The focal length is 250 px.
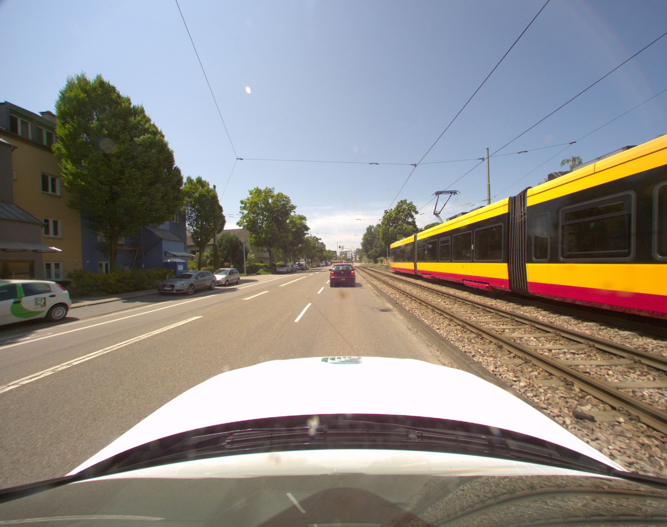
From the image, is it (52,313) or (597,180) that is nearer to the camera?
(597,180)

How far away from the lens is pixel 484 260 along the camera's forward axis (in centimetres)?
930

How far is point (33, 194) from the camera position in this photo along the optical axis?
1472cm

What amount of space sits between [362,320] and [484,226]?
6.10 m

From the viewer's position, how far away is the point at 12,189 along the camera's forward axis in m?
13.0

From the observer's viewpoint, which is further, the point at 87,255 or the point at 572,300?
the point at 87,255

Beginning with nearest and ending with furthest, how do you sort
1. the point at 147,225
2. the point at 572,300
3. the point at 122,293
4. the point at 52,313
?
the point at 572,300
the point at 52,313
the point at 122,293
the point at 147,225

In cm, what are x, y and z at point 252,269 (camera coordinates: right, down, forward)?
(-1522, 121, 4422)

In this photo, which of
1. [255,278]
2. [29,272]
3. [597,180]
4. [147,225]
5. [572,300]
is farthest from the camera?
[255,278]

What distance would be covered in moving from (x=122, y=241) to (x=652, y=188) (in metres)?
28.3

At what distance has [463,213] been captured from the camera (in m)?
11.9

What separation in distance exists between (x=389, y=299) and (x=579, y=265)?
533cm

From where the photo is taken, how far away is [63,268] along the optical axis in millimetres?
16175

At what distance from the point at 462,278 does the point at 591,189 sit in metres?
6.28

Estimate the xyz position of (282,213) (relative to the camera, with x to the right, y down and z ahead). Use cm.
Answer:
(-1030, -887, 4627)

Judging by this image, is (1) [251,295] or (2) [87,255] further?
(2) [87,255]

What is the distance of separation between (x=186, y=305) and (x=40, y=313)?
13.9ft

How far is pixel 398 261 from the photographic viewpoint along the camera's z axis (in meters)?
24.6

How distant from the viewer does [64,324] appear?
27.9 ft

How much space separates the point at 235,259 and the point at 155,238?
1628 centimetres

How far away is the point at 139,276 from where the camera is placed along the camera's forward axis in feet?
56.9

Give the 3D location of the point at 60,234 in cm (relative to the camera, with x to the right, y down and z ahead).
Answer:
(-1795, -174, 1610)

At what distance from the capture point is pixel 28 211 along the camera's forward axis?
14.5m
